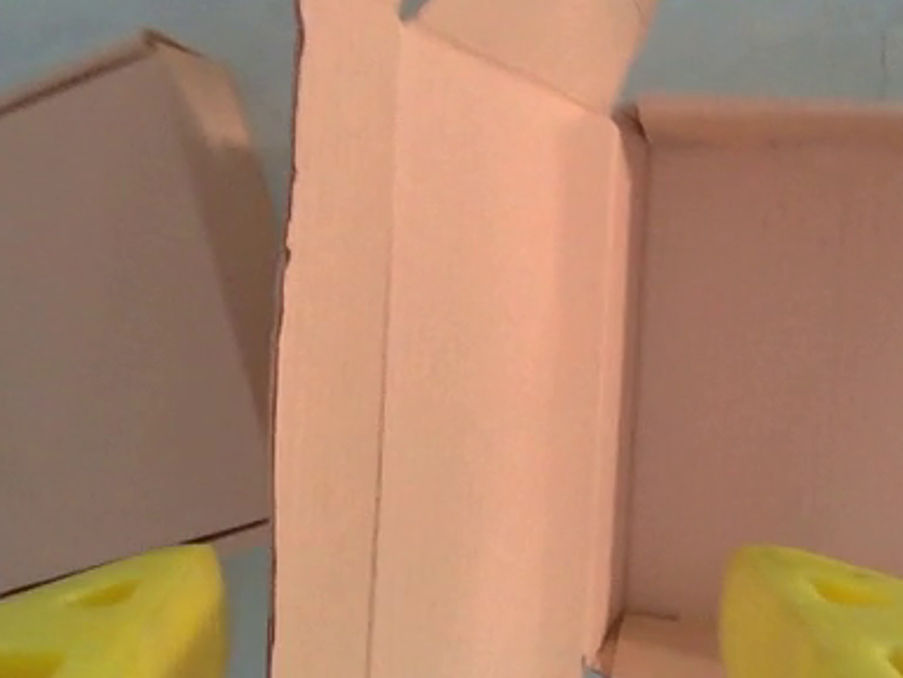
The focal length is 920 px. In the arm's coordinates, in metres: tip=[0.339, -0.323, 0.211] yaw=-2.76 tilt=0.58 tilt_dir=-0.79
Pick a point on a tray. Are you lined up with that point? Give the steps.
Tray: at (805, 362)
Going straight down, the gripper lands at: (613, 422)
Offset right in the image ≈ 0.053 m
Offset up in the image ≈ 0.014 m
Image right, in the arm's axes = (cos(yaw), sin(yaw)) = (cos(-2.76), sin(-2.76)) = (-0.928, -0.372)
Image up, in the arm's axes = (-sin(yaw), cos(yaw)) = (0.372, -0.928)
Move = offset right × image right + offset up × image up = 0.053 × (-0.928, -0.372) + 0.014 × (0.372, -0.928) = (-0.044, -0.033) m
Goal = tip + move = (0.339, -0.323) + (-0.044, -0.033) = (0.295, -0.356) m
Distance to move = √((-0.044)² + (-0.033)²) = 0.055 m
Lined up (within 0.02 m)? 0.055 ≥ 0.02, so no
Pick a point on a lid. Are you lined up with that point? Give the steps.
Lid: at (432, 437)
Going straight down, the gripper lands at: (613, 422)
Offset right in the image ≈ -0.023 m
Offset up in the image ≈ 0.007 m
Image right, in the arm's axes = (cos(yaw), sin(yaw)) = (cos(-2.76), sin(-2.76)) = (-0.928, -0.372)
Image up, in the arm's axes = (-sin(yaw), cos(yaw)) = (0.372, -0.928)
Move = offset right × image right + offset up × image up = -0.023 × (-0.928, -0.372) + 0.007 × (0.372, -0.928) = (0.024, 0.002) m
Goal = tip + move = (0.339, -0.323) + (0.024, 0.002) = (0.363, -0.321) m
Distance to move = √(0.024² + 0.002²) = 0.024 m
Lined up (within 0.02 m)? 0.024 ≥ 0.02, so no
